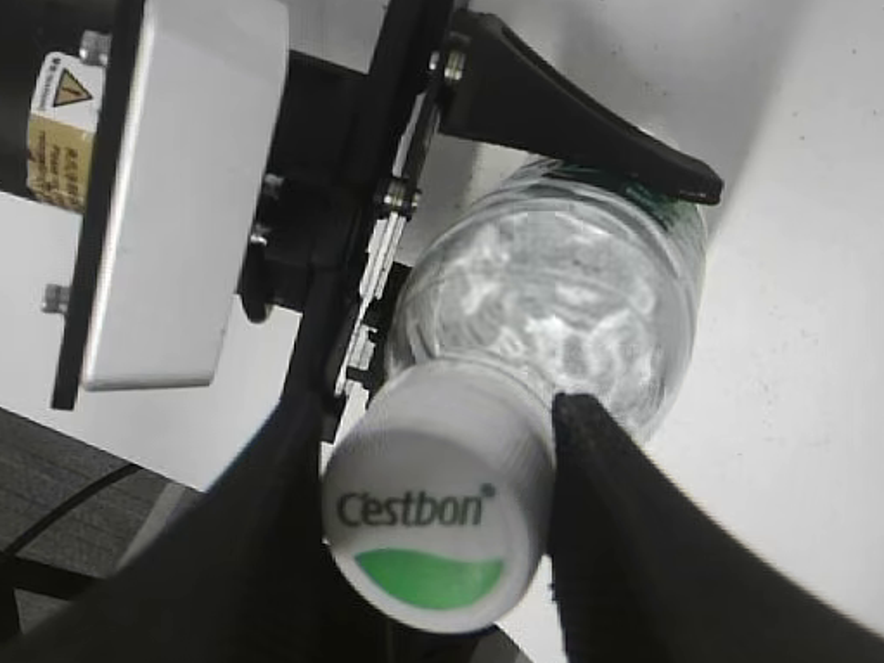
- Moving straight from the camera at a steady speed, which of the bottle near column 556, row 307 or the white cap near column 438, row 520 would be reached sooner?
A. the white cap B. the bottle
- A.
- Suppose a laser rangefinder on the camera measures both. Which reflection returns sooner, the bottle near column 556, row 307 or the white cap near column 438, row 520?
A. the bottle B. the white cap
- B.
